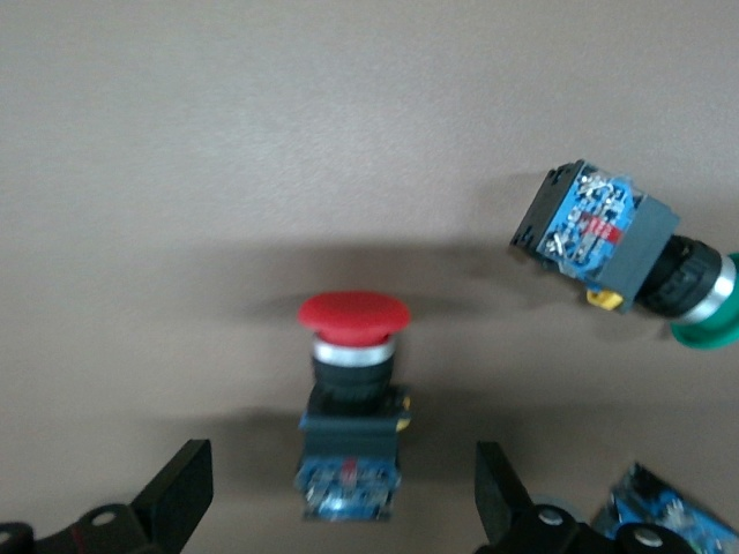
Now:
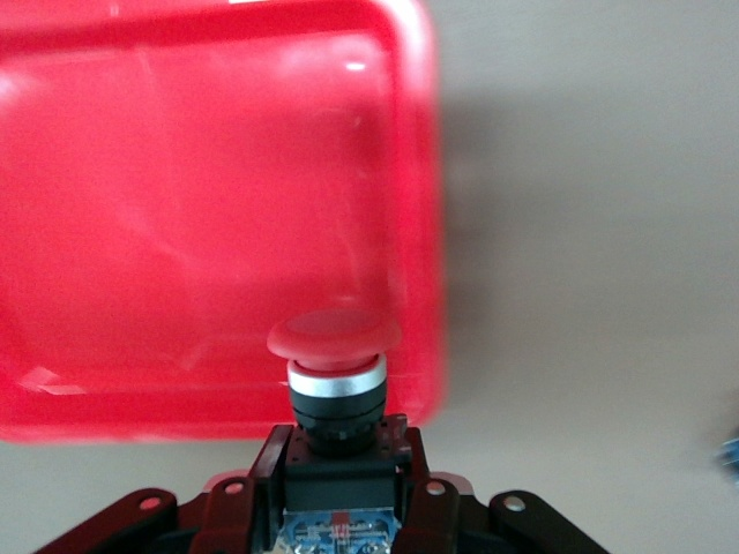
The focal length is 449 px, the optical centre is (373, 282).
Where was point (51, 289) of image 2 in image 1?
out of view
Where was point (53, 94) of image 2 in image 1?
out of view
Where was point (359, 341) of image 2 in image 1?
moved
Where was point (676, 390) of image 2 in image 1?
out of view
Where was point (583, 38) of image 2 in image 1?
[14, 155]
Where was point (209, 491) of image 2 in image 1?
on the gripper
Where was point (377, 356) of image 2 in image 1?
moved
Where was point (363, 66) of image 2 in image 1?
out of view
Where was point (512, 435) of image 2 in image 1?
out of view
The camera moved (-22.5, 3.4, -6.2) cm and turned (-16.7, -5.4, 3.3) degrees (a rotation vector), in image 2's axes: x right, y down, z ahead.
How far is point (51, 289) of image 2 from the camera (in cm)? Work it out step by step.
In image 1: out of view, so can't triangulate
Estimated depth ≈ 29.2 cm
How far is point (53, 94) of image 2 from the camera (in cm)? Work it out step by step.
In image 1: out of view, so can't triangulate
Estimated depth ≈ 23.9 cm
